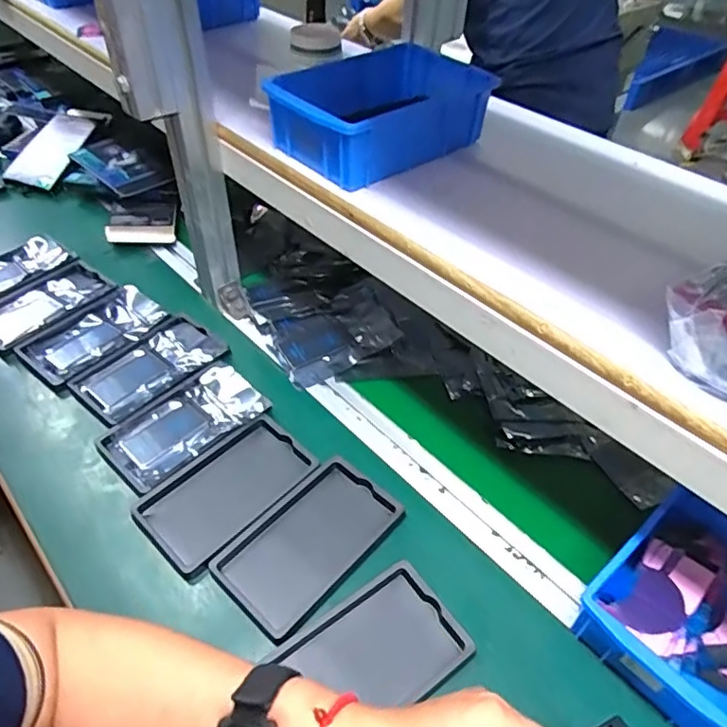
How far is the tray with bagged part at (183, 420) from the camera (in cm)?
60.8
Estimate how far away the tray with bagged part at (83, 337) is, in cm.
70.4
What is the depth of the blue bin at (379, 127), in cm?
55.9
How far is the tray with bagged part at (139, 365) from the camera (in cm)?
66.9
